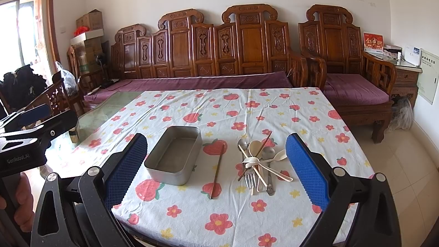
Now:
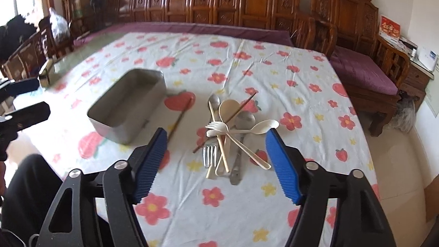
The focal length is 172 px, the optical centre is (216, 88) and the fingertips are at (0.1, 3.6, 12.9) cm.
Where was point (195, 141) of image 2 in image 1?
[236, 173]
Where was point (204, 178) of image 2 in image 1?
[250, 195]
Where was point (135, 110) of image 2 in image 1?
[187, 158]
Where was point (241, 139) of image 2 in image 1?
[268, 165]
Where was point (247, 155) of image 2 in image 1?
[275, 175]
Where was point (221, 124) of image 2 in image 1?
[253, 158]
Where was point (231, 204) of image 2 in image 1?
[272, 207]
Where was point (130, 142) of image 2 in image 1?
[186, 183]
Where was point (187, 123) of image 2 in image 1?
[226, 162]
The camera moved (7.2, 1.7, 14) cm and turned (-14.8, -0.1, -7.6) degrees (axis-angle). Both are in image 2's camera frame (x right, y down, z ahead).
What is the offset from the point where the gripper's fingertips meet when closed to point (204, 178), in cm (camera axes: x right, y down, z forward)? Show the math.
In image 1: (250, 195)
Lens distortion: too large to triangulate
Depth ~ 25.8 cm
Right of the camera ~ -2.0 cm
Down from the camera ~ 15.1 cm
Offset = (right, down, depth) - fingertips = (-2.0, 15.1, 25.8) - (0.1, 3.6, 12.9) = (-2.1, 11.5, 12.9) cm
Between the fingers? no
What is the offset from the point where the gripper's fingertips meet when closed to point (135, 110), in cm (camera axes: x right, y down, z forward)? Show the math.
In image 1: (187, 158)
Lens distortion: too large to triangulate
Depth ~ 31.3 cm
Right of the camera ~ -16.3 cm
Down from the camera ~ 4.5 cm
Offset = (right, down, depth) - fingertips = (-16.3, 4.5, 31.3) - (0.1, 3.6, 12.9) = (-16.4, 0.9, 18.4) cm
Between the fingers? no
